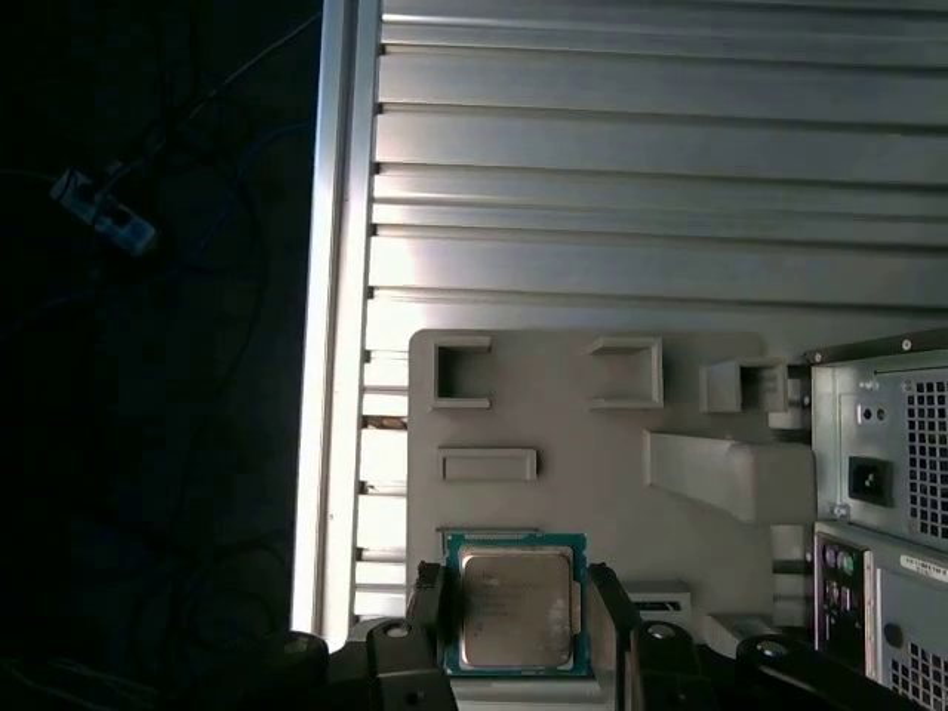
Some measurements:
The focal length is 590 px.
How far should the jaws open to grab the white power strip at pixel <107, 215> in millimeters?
72 mm.
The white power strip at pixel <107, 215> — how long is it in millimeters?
234 mm.
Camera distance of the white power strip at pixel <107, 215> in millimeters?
1183 mm.
